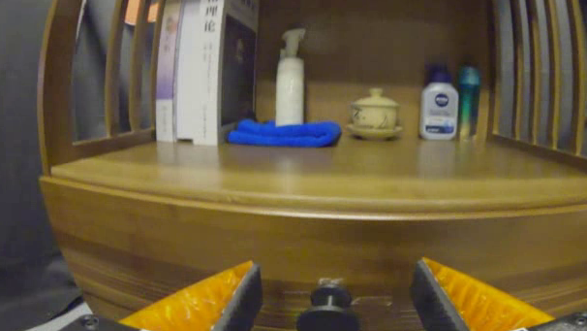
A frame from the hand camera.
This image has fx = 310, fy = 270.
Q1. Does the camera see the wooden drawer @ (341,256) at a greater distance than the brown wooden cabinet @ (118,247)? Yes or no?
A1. no

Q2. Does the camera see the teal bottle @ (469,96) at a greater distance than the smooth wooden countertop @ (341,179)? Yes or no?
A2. yes

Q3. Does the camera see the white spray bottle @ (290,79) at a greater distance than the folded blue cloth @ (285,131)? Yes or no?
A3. yes

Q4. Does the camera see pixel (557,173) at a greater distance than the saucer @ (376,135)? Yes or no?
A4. no

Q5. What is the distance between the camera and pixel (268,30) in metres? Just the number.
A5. 0.511

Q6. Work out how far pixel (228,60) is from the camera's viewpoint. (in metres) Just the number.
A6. 0.405

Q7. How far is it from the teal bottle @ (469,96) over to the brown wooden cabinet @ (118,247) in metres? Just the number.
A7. 0.541

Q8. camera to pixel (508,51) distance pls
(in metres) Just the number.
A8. 0.391

